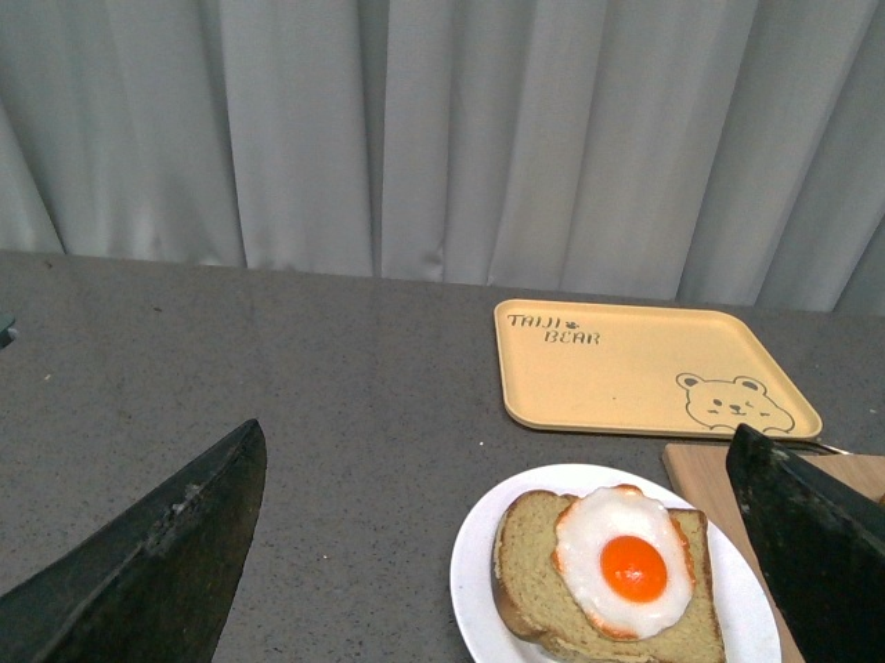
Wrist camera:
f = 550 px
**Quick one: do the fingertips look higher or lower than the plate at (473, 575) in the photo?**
higher

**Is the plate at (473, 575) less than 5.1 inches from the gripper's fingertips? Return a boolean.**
false

